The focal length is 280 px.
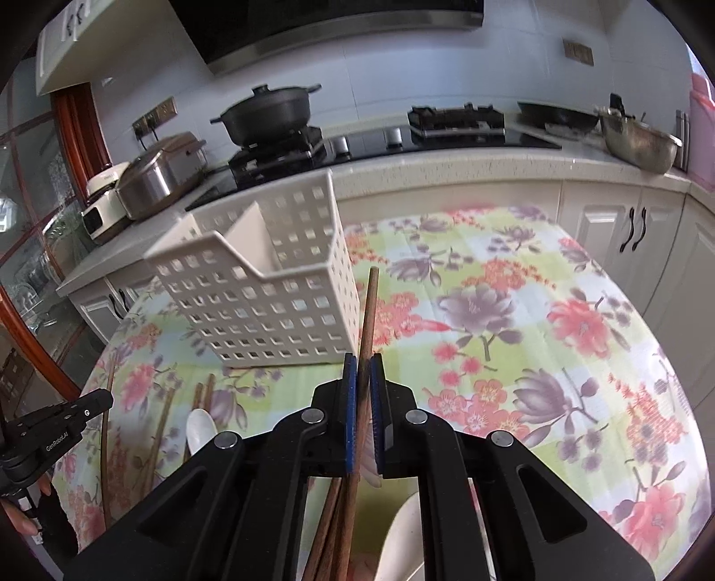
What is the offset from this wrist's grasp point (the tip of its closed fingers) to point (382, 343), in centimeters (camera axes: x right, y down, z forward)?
(2.1, 0.8, 12.6)

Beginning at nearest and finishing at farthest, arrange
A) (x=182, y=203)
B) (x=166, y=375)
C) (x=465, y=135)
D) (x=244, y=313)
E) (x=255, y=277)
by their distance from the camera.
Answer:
(x=255, y=277), (x=244, y=313), (x=166, y=375), (x=465, y=135), (x=182, y=203)

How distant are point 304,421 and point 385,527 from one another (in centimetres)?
13.0

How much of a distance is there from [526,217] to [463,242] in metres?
0.147

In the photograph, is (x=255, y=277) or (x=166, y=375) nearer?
(x=255, y=277)

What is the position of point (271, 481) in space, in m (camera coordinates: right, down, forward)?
(-0.021, 0.043, 0.052)

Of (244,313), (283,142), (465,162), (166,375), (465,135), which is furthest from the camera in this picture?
(283,142)

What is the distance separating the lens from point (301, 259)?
261 millimetres

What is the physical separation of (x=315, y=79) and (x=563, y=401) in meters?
1.035

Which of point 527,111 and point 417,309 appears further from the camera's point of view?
point 527,111

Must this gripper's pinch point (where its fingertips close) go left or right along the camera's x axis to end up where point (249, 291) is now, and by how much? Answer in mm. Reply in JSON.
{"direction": "left", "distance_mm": 81}

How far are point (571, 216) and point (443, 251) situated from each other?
0.355 m

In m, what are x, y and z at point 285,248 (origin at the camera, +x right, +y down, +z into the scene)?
(-0.070, -0.045, 0.253)

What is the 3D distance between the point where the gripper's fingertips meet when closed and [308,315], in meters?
0.086

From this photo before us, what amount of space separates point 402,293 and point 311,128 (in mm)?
560

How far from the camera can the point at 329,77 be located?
2.347 ft

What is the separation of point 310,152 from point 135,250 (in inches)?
18.13

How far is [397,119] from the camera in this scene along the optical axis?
2.613 ft

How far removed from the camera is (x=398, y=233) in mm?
410

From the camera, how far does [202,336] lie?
0.227 meters

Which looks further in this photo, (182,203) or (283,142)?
(182,203)

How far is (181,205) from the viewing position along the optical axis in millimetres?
591

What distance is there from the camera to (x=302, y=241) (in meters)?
0.248

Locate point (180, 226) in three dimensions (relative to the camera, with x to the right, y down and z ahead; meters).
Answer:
(-0.165, -0.063, 0.211)

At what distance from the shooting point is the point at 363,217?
448 mm

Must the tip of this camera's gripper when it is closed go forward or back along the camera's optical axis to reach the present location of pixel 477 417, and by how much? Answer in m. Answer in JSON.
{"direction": "forward", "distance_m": 0.050}

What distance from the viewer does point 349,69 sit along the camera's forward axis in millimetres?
698
